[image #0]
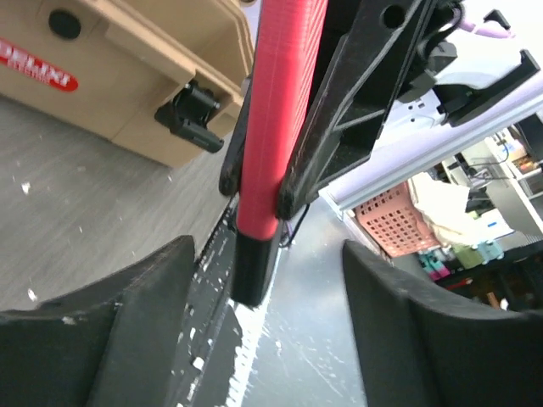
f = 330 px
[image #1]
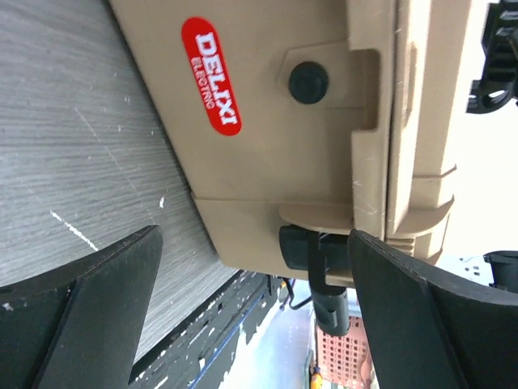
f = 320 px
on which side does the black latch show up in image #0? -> Left
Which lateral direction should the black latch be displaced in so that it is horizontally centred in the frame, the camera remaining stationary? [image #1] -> Left
